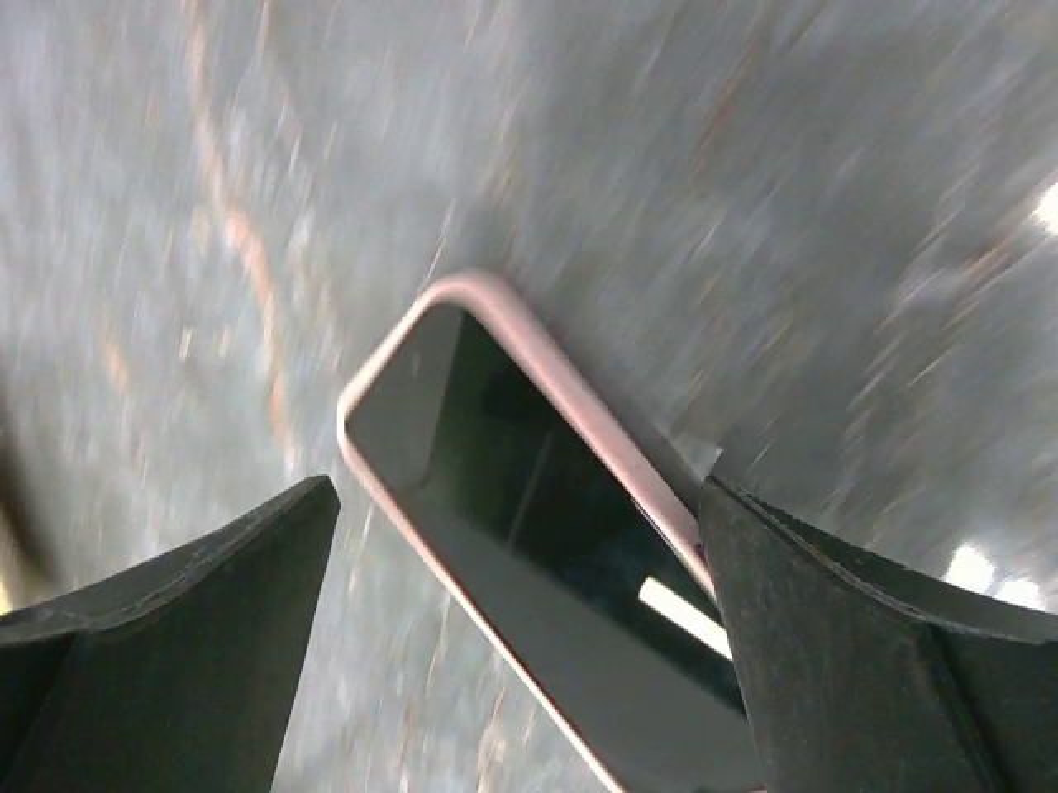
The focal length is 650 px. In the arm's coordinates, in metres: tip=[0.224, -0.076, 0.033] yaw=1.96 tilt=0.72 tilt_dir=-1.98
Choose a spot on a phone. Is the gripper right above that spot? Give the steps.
Phone: at (483, 445)
Spot straight below the gripper: (551, 461)
Error right in the picture ≈ -0.021 m
Error up in the picture ≈ 0.000 m
Picture right, in the arm's axes = (cos(yaw), sin(yaw)) = (cos(1.96), sin(1.96)) = (-0.379, 0.925)
Picture up, in the arm's axes = (-sin(yaw), cos(yaw)) = (-0.925, -0.379)
Move = error right · picture right + error up · picture up = -0.021 · (-0.379, 0.925) + 0.000 · (-0.925, -0.379) = (0.008, -0.019) m
New position = tip + move = (0.224, -0.076) + (0.008, -0.019) = (0.232, -0.095) m
Distance to move = √(0.008² + (-0.019)²) = 0.021 m
Lined up (within 0.02 m)? 0.021 ≥ 0.02, so no
